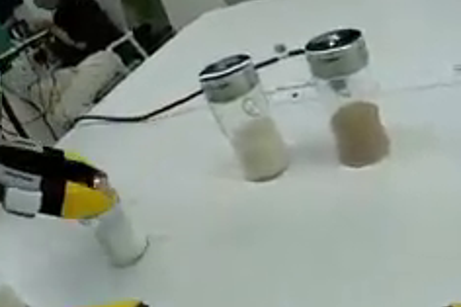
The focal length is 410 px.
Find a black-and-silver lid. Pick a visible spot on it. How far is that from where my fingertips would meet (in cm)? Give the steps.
Where the fingertips would meet: at (328, 292), depth ≈ 12.8 cm
Black-and-silver lid: at (335, 55), depth ≈ 34.4 cm
Forward = object depth - fingertip depth = 34.4 - 12.8 = 21.6 cm
Right of the fingertips ≈ 2.4 cm
Down from the fingertips ≈ -11.3 cm
Straight-line distance = √(forward² + right² + down²) = √(21.6² + 2.4² + (-11.3)²) = 24.5 cm
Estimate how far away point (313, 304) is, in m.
0.278
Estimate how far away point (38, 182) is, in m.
0.283
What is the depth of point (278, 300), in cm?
28.9
